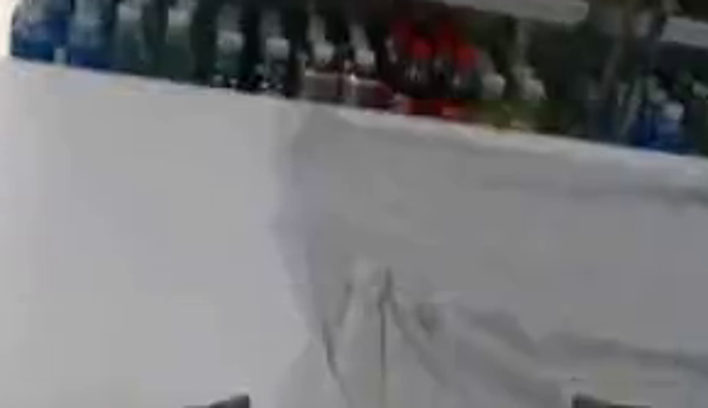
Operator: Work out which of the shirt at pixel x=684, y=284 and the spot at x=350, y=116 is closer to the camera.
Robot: It looks like the shirt at pixel x=684, y=284 is nearer.
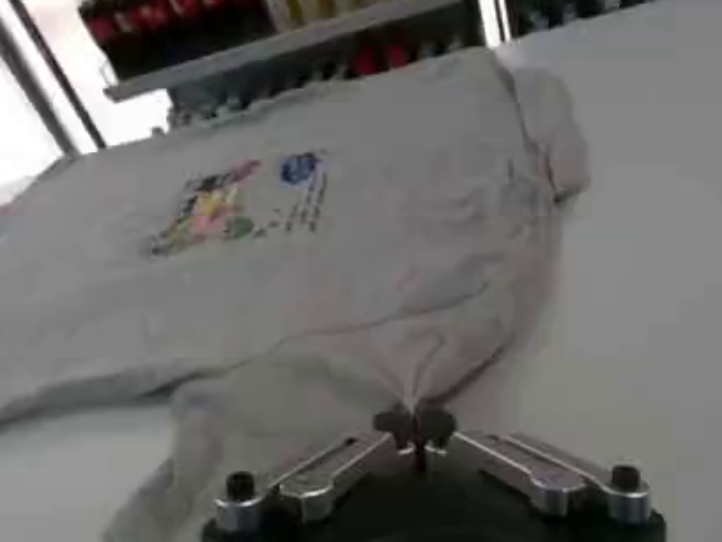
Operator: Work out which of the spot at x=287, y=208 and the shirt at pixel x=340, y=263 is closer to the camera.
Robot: It looks like the shirt at pixel x=340, y=263 is nearer.
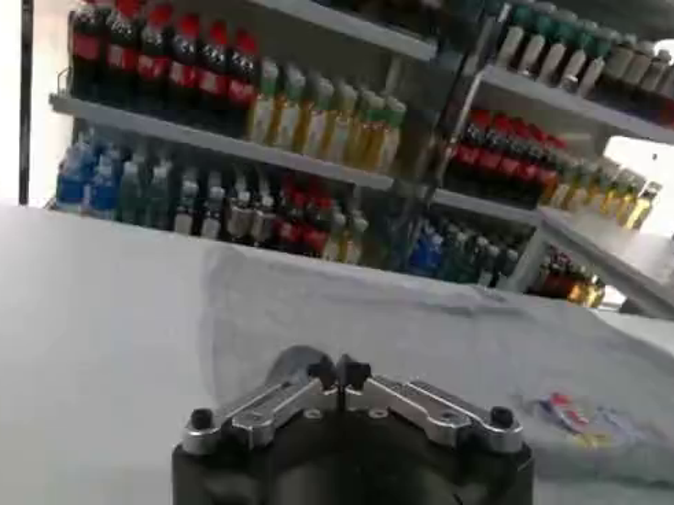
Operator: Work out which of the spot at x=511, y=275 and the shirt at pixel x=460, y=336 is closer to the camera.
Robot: It looks like the shirt at pixel x=460, y=336 is nearer.
